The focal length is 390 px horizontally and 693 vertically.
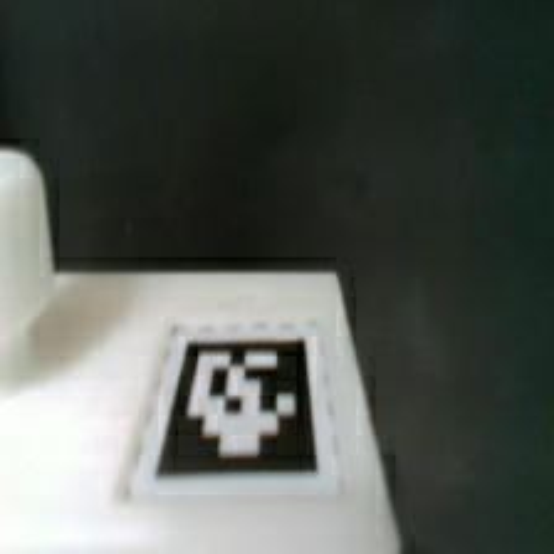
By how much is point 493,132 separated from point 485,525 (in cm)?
8.8

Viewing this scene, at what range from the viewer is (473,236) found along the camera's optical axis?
13.0cm

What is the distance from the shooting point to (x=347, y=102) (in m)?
0.121

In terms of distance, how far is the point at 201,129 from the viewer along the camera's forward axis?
0.402 ft

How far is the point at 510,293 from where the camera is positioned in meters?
0.135

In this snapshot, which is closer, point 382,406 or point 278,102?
point 278,102

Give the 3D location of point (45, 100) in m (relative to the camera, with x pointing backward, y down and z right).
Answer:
(-0.120, -0.030, -0.072)

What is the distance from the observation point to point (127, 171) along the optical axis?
12.5 centimetres

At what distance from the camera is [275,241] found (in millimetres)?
130

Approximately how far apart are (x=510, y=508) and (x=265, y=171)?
121mm

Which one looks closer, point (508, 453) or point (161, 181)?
point (161, 181)

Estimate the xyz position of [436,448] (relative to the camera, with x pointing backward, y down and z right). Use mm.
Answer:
(-147, 37, 58)

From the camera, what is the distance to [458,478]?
0.492 feet

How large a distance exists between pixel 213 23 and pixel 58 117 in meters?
0.051

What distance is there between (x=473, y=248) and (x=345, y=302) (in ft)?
0.143

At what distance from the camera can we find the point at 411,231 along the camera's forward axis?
13.0cm

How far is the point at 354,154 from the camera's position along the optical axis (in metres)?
0.124

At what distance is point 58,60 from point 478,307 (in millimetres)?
143

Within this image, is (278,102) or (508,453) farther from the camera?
(508,453)

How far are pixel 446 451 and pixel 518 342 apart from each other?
0.033 m

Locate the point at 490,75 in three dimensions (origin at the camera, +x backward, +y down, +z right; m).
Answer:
(-0.120, -0.034, 0.064)
